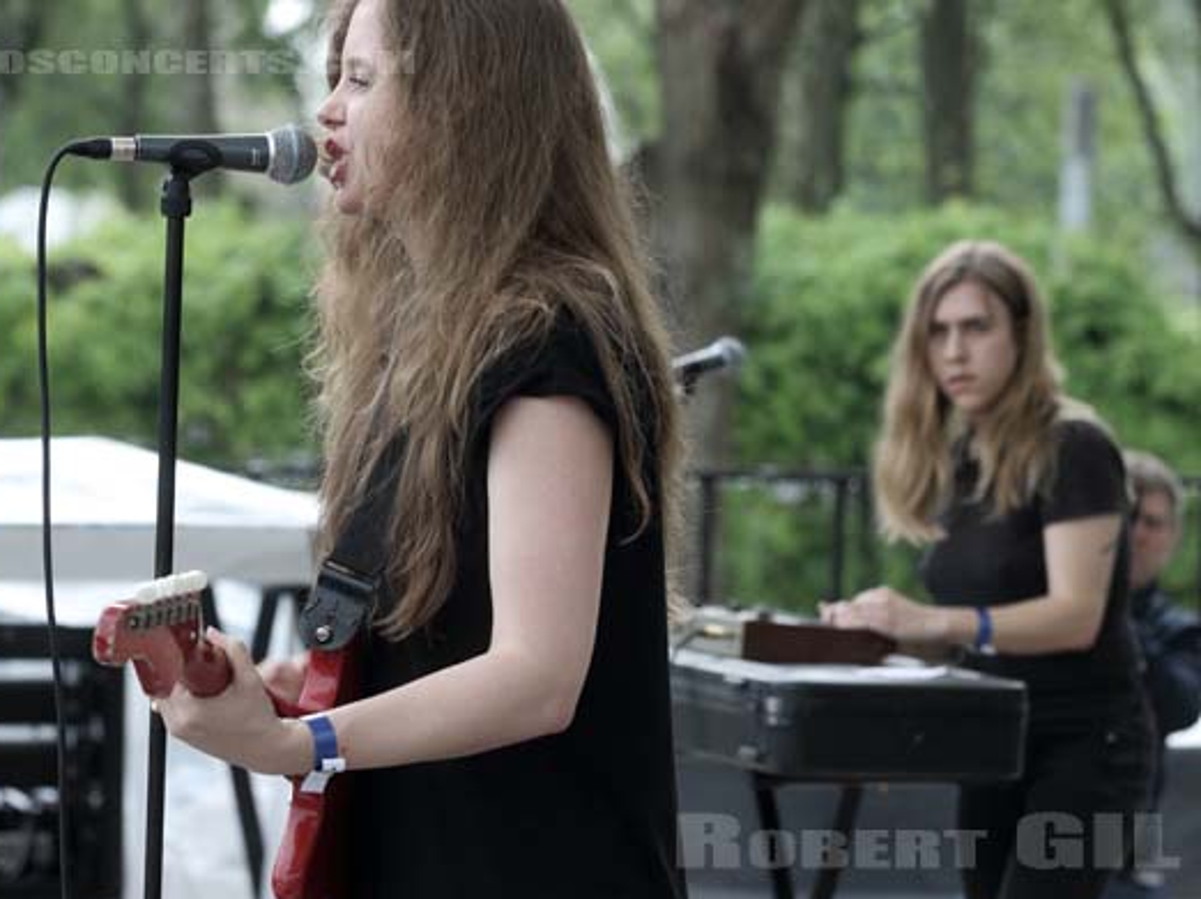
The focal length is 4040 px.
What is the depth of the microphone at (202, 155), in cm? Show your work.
Opposite edges: (62, 151), (316, 151)
Real size across the view ≈ 28.6 cm
Size in the image = 316 − 62 = 254 px
Distance = focal length × real size ÷ size in the image = 4040 × 28.6 ÷ 254 = 454.9 cm
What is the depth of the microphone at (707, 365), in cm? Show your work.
Opposite edges: (675, 380), (741, 340)
Real size across the view ≈ 12.9 cm
Size in the image = √((741 − 675)² + (380 − 340)²) = 77 px
Distance = focal length × real size ÷ size in the image = 4040 × 12.9 ÷ 77 = 676.8 cm
